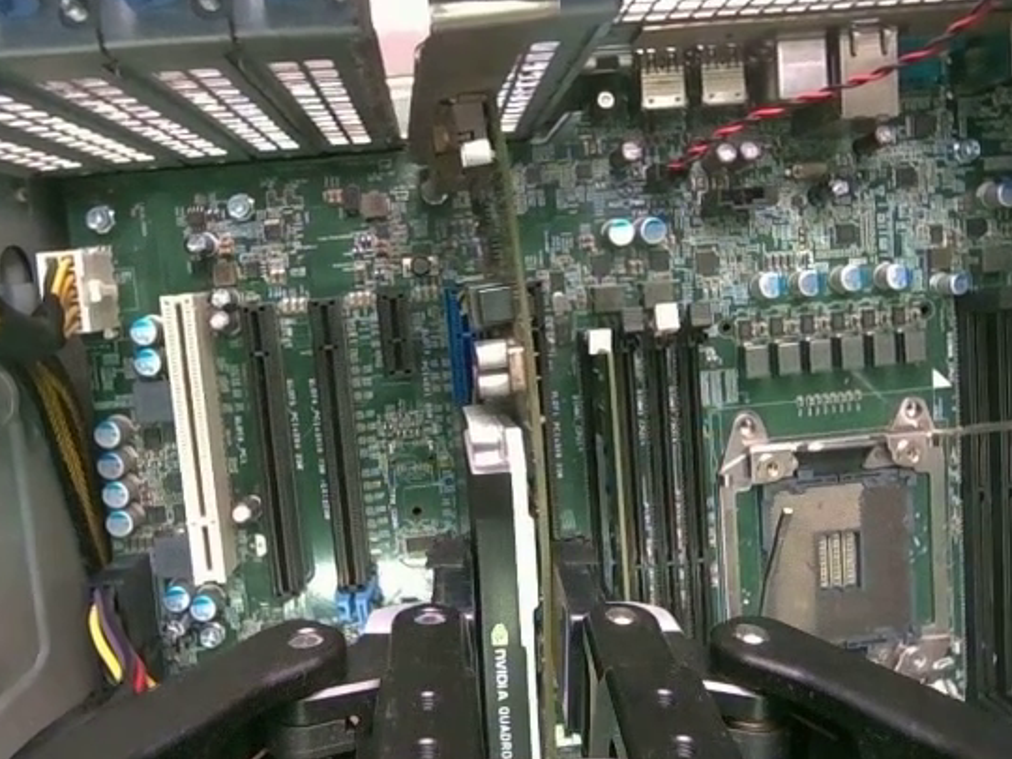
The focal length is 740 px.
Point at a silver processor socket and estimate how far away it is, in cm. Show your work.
Pixel: (844, 533)
Opposite edges: (720, 528), (942, 519)
Span in pixels = √((942 − 720)² + (528 − 519)²) = 222 px
Physical span ≈ 7.6 cm
Depth = focal length × physical span / span in pixels = 740 × 7.6 / 222 = 25.3 cm
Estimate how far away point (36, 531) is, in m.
0.202
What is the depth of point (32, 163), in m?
0.196
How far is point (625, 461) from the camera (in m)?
0.233
